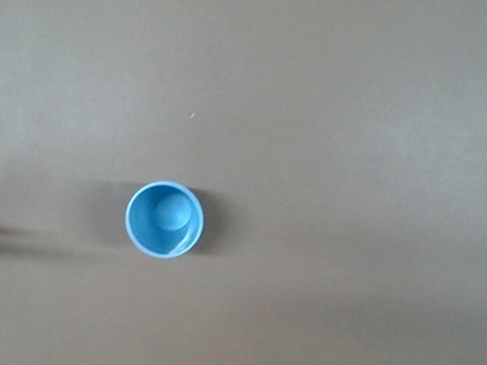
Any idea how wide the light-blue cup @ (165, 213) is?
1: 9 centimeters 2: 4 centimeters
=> 1
